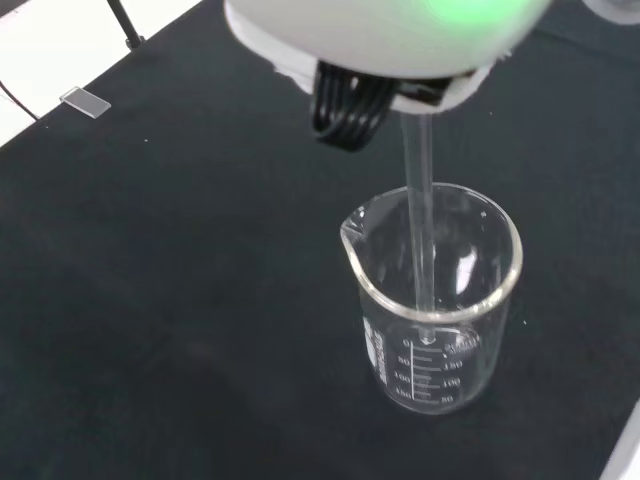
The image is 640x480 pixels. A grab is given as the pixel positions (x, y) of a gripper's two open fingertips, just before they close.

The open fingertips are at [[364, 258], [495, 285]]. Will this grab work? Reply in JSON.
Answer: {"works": false, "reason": "too_narrow"}

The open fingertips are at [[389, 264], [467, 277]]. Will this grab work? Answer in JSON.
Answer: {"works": false, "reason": "too_narrow"}

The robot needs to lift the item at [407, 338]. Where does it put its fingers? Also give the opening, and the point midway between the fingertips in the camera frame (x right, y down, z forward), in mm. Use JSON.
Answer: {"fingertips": [[323, 281], [536, 289]], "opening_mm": 90, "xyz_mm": [45, 19, 263]}

